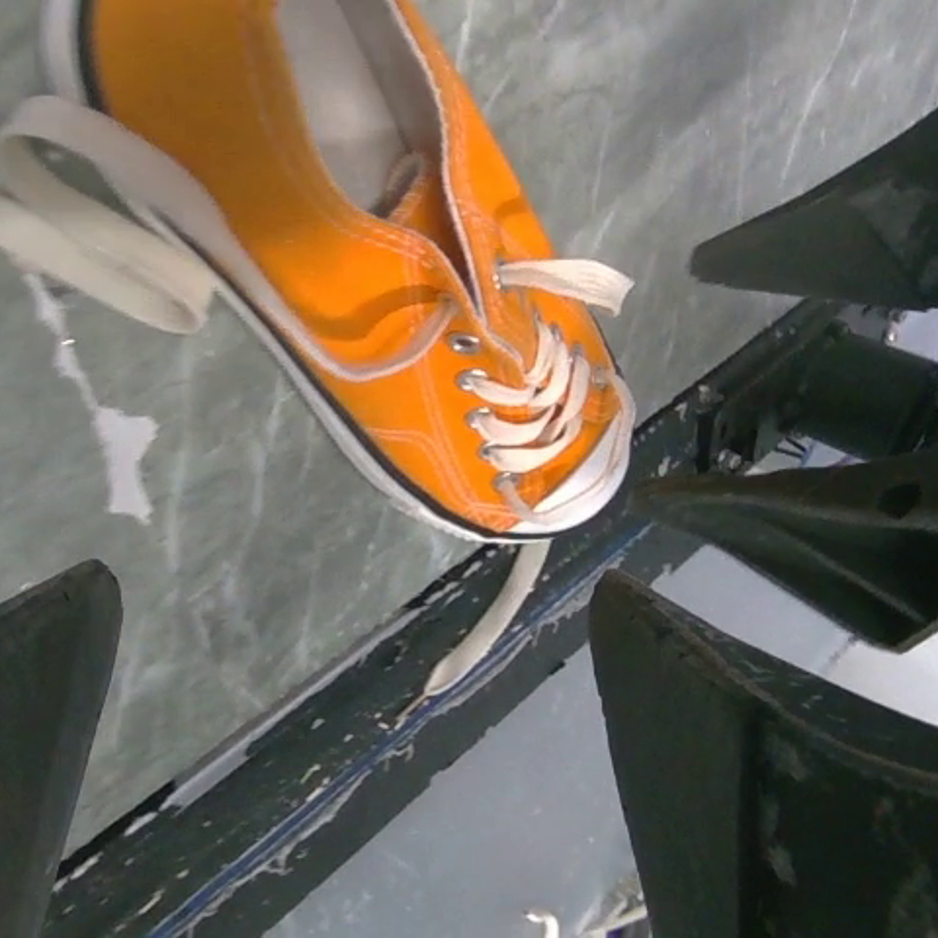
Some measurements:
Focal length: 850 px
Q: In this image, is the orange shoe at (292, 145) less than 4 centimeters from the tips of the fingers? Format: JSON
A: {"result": false}
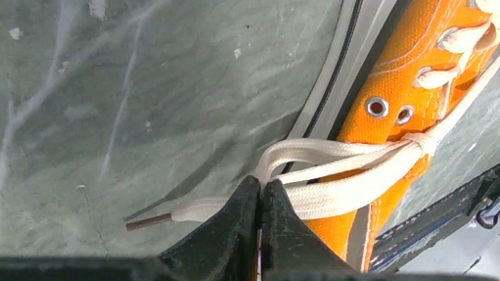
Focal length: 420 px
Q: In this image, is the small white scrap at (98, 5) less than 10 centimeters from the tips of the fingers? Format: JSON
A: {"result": true}
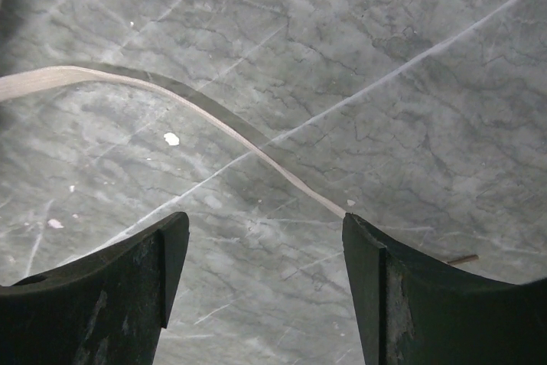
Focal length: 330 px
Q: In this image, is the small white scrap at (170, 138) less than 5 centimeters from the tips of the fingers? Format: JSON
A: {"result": false}
